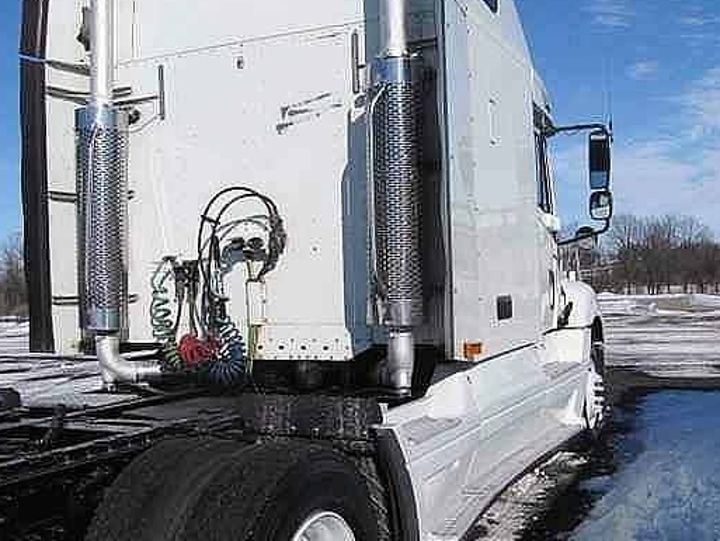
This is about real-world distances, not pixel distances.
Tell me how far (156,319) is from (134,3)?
187cm

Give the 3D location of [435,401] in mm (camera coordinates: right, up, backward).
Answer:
(415, -714, -4568)

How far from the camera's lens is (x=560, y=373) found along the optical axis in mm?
6918

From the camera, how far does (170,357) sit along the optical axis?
474 centimetres

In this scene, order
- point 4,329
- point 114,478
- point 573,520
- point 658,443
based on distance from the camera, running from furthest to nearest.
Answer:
point 4,329 > point 658,443 > point 573,520 > point 114,478

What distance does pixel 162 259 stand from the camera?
490cm

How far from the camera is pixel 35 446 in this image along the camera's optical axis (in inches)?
140

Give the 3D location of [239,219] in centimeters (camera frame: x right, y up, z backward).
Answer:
(-68, 28, -470)

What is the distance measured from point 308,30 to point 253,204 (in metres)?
1.00

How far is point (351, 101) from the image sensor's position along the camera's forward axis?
14.7ft

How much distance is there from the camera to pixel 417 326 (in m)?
4.19

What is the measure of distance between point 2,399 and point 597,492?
14.9 ft

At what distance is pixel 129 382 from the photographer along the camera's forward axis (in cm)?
489

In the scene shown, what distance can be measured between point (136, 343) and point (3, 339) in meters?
28.8

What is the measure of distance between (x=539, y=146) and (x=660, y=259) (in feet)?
239

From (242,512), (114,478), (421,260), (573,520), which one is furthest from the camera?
(573,520)

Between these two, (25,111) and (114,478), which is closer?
(114,478)

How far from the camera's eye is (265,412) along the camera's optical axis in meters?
3.91

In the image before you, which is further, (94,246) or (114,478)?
(94,246)

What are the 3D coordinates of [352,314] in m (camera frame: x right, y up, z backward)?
(-0.04, -0.23, -4.43)

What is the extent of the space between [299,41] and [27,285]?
2.21 m

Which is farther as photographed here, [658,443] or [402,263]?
[658,443]

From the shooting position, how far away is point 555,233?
7464 millimetres
